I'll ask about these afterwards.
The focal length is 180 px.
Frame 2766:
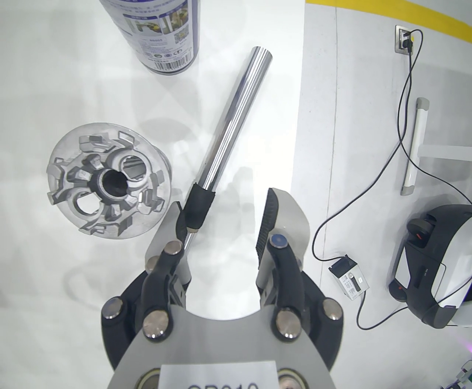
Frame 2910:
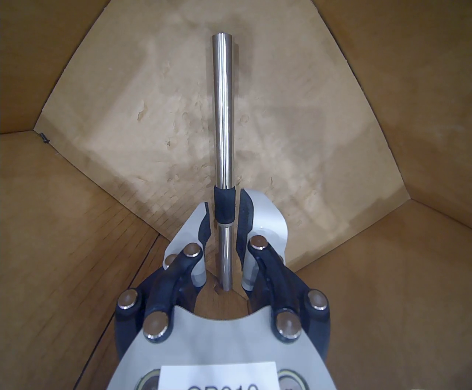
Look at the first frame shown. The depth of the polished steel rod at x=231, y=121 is 133 mm.
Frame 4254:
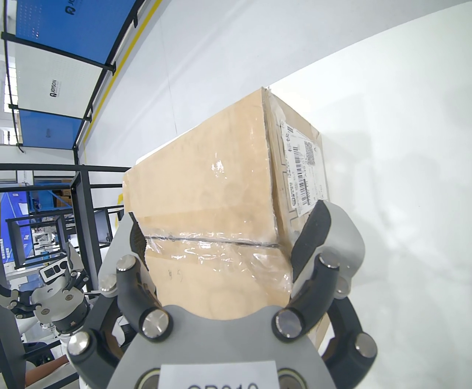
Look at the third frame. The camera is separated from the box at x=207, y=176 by 179 mm.
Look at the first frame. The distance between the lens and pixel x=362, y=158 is 768 mm.
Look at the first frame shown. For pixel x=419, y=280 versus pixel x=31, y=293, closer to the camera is pixel x=31, y=293.
